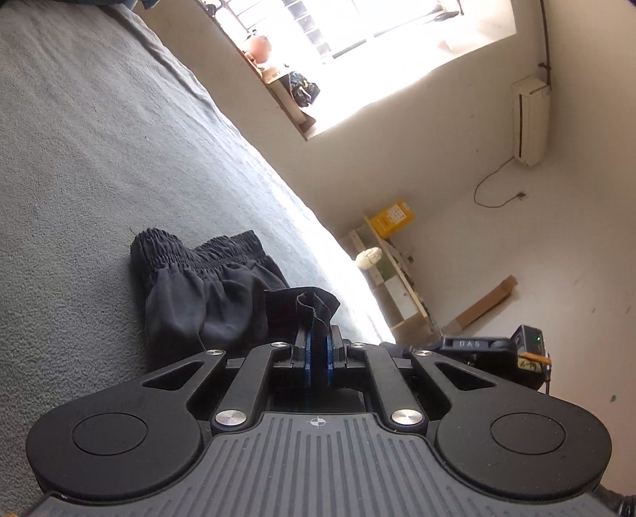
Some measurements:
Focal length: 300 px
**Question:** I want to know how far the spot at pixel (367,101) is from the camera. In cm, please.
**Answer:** Roughly 141.6 centimetres.

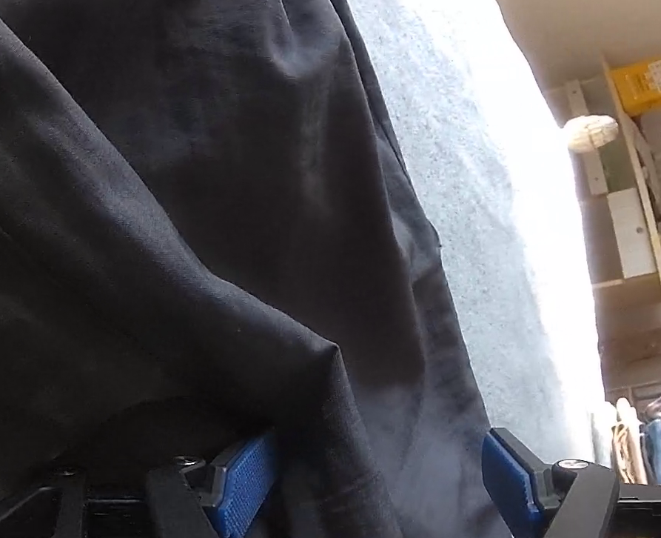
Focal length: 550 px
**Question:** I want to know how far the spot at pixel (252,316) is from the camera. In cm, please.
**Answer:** Roughly 11.2 centimetres.

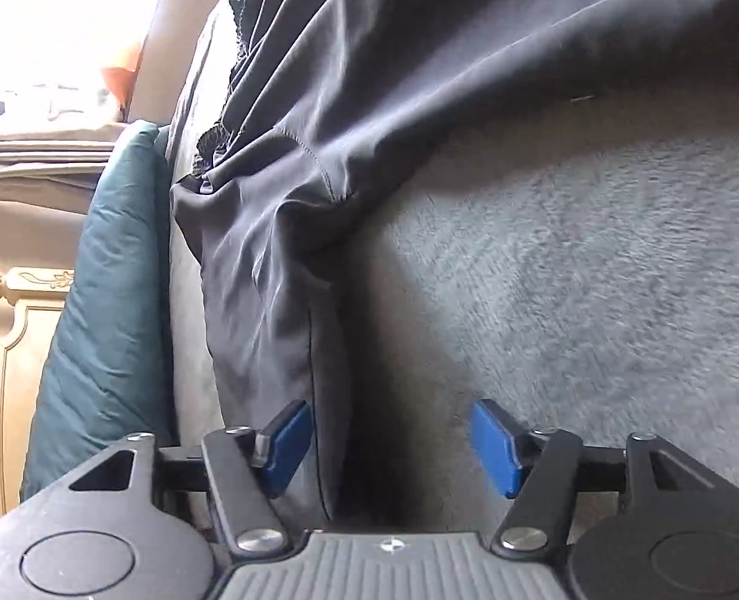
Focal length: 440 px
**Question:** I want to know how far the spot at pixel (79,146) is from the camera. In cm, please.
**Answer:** Roughly 129.8 centimetres.

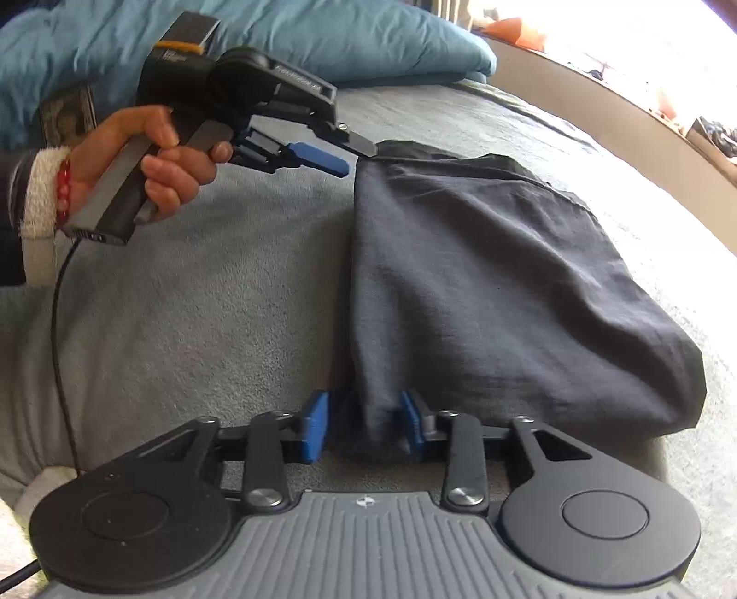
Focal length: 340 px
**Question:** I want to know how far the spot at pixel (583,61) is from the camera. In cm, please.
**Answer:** Roughly 122.2 centimetres.

